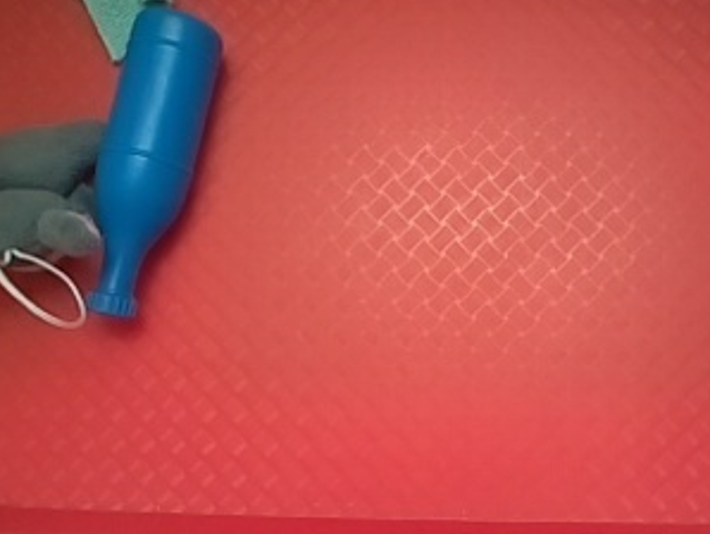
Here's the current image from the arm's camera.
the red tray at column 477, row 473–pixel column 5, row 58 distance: 253 millimetres
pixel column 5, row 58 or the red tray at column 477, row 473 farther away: Pixel column 5, row 58
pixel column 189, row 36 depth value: 294 millimetres
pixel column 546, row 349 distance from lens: 292 millimetres
